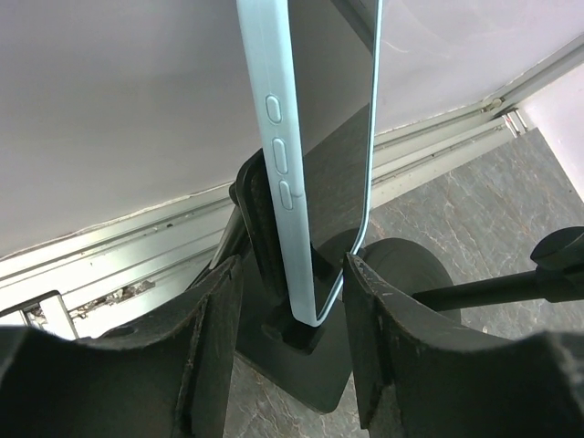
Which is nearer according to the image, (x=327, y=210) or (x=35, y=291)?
(x=327, y=210)

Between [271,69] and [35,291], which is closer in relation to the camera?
[271,69]

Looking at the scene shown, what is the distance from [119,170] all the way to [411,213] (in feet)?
0.830

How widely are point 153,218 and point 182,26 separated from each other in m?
0.177

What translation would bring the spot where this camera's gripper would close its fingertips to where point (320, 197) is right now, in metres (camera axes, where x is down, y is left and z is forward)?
(-0.026, -0.009, -0.029)

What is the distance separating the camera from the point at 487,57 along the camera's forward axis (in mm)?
346

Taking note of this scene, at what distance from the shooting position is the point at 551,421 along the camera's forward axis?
34 mm

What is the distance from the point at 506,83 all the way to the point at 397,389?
1.948 ft

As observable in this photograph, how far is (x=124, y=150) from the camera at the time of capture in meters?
0.179

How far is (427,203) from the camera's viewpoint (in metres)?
0.354

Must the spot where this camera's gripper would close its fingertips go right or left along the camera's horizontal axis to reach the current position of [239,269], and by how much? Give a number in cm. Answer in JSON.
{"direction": "left", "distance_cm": 2.1}

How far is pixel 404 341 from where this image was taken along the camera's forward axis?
0.067 meters

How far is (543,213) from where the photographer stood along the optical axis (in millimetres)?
452

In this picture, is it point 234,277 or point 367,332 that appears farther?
point 234,277

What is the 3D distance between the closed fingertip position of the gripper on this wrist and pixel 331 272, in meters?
0.022

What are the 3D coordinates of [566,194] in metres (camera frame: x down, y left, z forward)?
(-0.036, -0.378, 0.498)

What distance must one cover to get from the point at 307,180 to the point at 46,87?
0.093 m

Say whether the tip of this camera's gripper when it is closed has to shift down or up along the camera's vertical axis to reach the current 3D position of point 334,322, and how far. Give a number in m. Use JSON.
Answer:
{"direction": "down", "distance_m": 0.050}

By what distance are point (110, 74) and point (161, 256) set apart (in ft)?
0.478

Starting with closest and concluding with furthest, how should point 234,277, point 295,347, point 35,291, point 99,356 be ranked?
point 99,356, point 234,277, point 295,347, point 35,291

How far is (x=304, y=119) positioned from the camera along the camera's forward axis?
0.093 meters

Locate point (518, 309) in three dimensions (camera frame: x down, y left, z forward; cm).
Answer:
(9.2, -22.8, 36.5)

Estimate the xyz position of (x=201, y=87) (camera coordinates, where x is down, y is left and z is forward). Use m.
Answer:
(-0.060, 0.043, 0.161)

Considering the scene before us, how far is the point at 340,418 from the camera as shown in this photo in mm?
240

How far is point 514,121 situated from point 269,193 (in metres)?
0.546

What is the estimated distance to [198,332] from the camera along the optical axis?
8.4 centimetres

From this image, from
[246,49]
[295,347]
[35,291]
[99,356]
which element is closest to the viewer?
[99,356]
